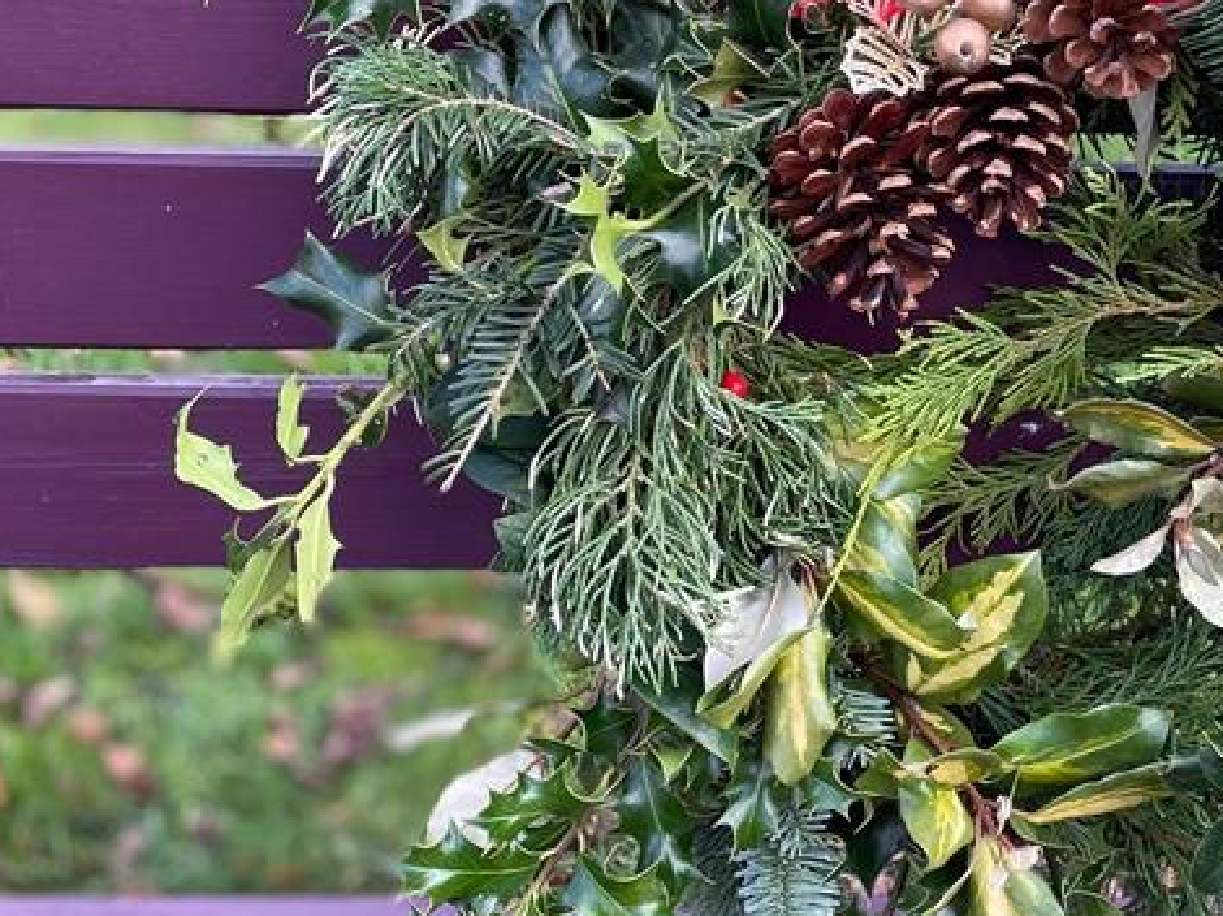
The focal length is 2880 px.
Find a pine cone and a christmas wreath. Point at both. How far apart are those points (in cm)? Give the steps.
Pine cone: at (862, 201), depth: about 74.7 cm
Christmas wreath: at (1031, 383), depth: about 77.8 cm
Difference in the image plane: about 6.4 cm
Depth difference = 77.8 - 74.7 = 3.1 cm
Total distance = sqrt(difference in the image plane^2 + depth difference^2) = sqrt(6.4^2 + 3.1^2) = 7.1 cm
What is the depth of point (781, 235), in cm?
76.2
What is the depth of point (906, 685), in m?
0.760
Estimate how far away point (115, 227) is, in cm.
86.1
